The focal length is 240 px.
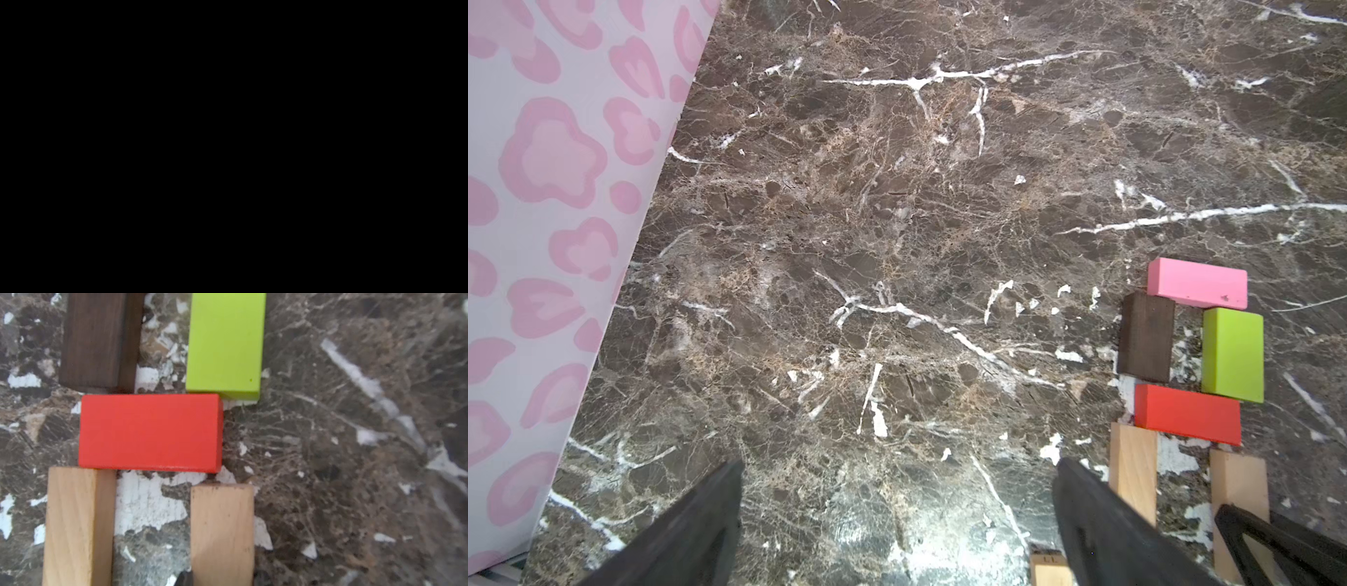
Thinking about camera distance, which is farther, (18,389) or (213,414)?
(18,389)

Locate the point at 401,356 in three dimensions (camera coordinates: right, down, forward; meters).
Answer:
(0.069, -0.032, 0.103)

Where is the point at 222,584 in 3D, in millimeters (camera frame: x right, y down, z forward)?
(-4, 51, 86)

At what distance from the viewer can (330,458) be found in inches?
4.03

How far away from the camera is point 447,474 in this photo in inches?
3.83

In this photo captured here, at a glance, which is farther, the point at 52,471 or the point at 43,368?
the point at 43,368

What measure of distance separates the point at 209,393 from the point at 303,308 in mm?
56

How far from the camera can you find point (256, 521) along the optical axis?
0.338 ft

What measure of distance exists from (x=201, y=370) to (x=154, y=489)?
5.6cm

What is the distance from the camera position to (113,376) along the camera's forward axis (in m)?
0.100

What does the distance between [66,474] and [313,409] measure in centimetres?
11.1

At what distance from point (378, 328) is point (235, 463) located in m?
0.081

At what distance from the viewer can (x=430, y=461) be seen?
98 mm

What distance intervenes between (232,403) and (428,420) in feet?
0.263

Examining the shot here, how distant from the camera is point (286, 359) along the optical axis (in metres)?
0.108

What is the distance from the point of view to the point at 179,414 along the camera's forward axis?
0.095m

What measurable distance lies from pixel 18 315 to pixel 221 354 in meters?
0.121

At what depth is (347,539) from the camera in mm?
99

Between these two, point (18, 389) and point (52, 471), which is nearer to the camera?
point (52, 471)

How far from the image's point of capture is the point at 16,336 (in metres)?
0.124

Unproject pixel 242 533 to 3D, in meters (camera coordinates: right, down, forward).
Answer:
(0.003, 0.033, 0.088)
